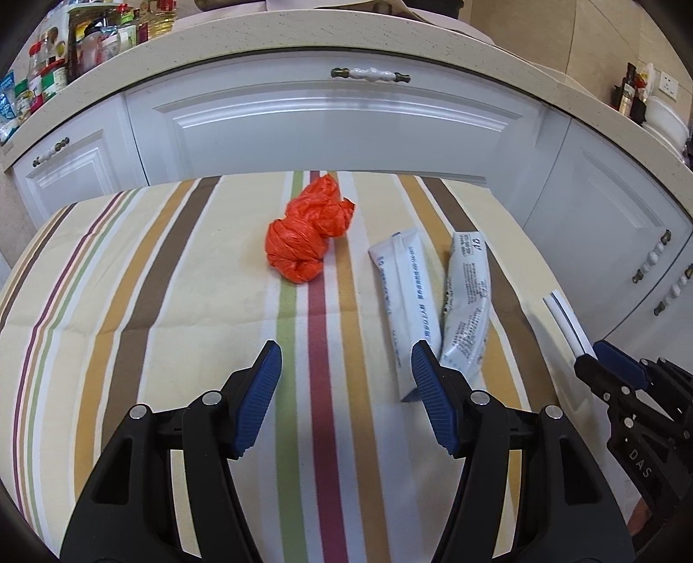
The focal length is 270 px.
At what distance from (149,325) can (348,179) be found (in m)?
0.255

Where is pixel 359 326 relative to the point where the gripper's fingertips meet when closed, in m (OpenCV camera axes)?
(0.008, -0.005, 0.041)

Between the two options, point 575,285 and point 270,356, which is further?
point 575,285

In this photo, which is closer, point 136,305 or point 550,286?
point 136,305

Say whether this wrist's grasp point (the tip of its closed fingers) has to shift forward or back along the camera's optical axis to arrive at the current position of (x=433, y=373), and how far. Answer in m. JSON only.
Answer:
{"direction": "back", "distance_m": 0.039}

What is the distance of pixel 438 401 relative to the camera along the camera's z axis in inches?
3.22

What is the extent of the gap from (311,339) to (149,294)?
0.461 feet

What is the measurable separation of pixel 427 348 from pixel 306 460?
8.5 centimetres

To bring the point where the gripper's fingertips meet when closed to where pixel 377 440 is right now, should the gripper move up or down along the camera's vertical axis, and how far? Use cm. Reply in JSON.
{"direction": "down", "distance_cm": 5.1}

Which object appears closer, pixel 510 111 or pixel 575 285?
pixel 510 111

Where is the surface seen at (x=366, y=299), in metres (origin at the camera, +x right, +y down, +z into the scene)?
(0.013, 0.014, 0.186)

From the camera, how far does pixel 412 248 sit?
189 millimetres

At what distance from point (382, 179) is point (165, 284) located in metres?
0.261

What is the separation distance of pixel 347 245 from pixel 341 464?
0.164 meters

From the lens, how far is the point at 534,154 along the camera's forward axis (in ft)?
1.518

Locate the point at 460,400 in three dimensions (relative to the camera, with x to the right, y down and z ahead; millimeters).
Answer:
(37, 40, 76)

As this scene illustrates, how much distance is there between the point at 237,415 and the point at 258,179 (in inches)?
11.18

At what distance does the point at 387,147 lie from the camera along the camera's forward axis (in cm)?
42.3

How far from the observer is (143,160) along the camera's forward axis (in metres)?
0.328

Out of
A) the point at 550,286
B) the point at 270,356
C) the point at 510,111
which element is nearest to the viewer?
the point at 270,356

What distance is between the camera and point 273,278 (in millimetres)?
194

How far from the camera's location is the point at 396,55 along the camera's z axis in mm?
290

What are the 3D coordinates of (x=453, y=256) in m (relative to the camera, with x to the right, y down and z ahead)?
(0.080, -0.018, 0.193)

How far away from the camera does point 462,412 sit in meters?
0.071

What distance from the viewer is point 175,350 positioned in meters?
0.146

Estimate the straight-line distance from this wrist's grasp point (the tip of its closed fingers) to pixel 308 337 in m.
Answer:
0.041

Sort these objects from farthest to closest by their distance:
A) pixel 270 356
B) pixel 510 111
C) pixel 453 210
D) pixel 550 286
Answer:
pixel 510 111 → pixel 453 210 → pixel 550 286 → pixel 270 356
